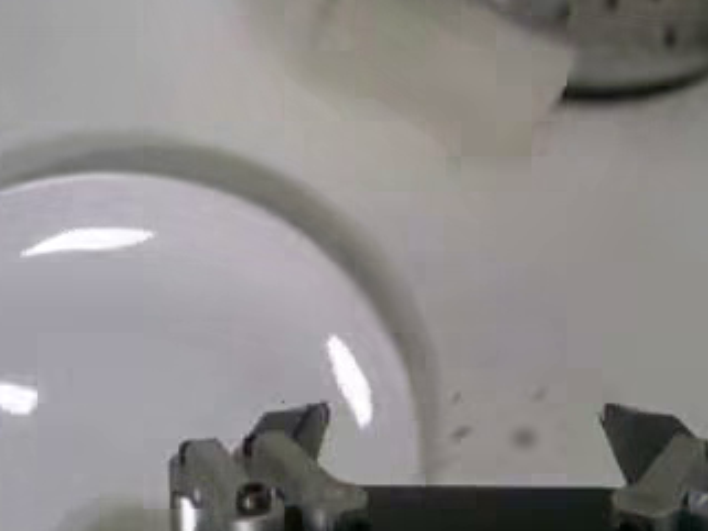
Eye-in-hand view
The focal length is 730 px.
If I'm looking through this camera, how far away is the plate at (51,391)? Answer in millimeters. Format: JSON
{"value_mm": 395}

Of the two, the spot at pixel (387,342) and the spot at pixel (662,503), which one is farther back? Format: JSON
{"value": "spot at pixel (387,342)"}

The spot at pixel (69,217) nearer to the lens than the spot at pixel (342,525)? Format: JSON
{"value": false}

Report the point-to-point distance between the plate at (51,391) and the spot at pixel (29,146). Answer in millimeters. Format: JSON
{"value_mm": 127}

